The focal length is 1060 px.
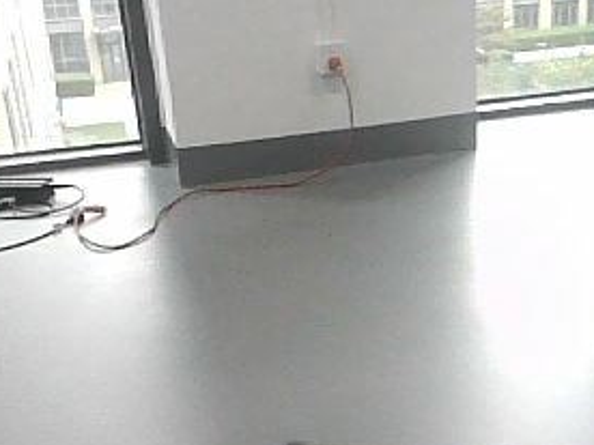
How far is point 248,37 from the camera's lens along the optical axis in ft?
10.272

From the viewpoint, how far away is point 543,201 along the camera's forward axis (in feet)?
9.301

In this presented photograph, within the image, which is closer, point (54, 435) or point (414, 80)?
point (54, 435)

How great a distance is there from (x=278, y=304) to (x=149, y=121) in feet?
4.035

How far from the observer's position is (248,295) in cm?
242.1

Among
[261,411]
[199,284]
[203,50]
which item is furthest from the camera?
[203,50]

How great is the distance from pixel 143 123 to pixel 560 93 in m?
1.400

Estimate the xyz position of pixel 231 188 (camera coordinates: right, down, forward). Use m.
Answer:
(-0.188, -0.099, 3.143)

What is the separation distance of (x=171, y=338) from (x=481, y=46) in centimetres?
176.1

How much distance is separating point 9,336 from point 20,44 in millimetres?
1355

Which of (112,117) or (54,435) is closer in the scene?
(54,435)

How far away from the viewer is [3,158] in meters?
3.471

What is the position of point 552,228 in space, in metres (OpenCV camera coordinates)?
(0.642, 0.015, 2.645)

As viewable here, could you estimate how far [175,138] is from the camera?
3187 mm

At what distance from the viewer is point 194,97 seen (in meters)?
3.154

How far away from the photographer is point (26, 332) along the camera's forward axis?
235.6 cm

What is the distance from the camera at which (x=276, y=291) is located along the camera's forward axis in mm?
2433

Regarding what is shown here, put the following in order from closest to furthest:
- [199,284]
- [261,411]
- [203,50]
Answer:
[261,411] → [199,284] → [203,50]

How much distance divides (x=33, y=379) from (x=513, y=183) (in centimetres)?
146.9

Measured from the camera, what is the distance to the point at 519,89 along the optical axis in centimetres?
359.8

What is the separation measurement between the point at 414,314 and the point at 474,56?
124.3cm

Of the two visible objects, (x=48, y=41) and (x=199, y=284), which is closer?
(x=199, y=284)

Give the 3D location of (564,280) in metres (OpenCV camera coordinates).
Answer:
(0.600, 0.129, 2.345)
